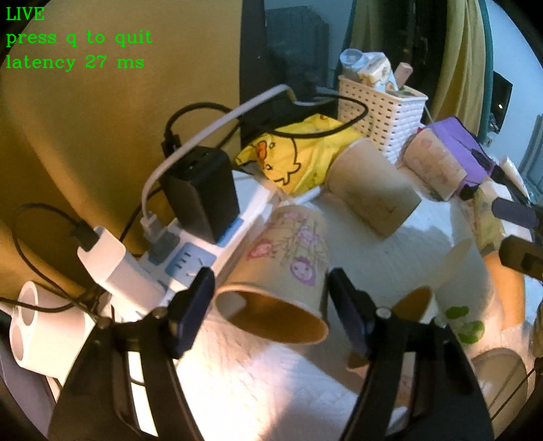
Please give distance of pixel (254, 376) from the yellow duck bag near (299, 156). 17.8cm
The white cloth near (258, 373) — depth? 11.6cm
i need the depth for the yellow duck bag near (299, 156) 17.3cm
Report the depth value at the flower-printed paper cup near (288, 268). 10.1cm
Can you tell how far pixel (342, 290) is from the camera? 9.3cm
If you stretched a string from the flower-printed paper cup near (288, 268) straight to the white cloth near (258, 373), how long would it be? 8.7cm
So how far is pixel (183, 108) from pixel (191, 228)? 8.9cm
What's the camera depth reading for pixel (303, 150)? 17.2cm
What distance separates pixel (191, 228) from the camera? 15.2cm
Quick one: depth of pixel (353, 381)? 10.6cm
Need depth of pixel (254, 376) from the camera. 11.5cm
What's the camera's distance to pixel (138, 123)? 10.4cm
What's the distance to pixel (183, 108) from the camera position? 9.8cm
